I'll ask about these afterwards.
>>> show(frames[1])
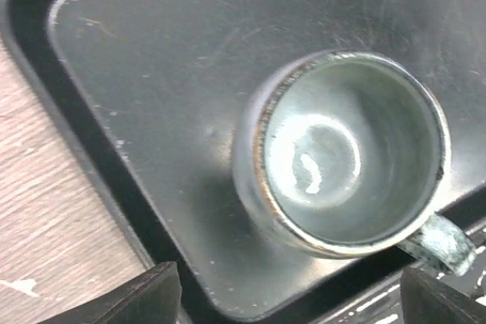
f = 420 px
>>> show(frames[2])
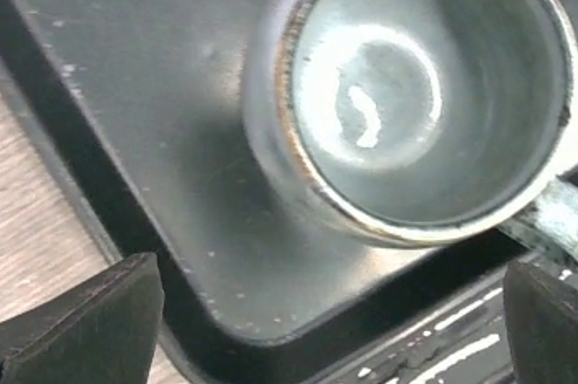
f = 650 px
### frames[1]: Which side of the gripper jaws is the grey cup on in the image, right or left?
right

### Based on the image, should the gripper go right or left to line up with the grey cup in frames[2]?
right

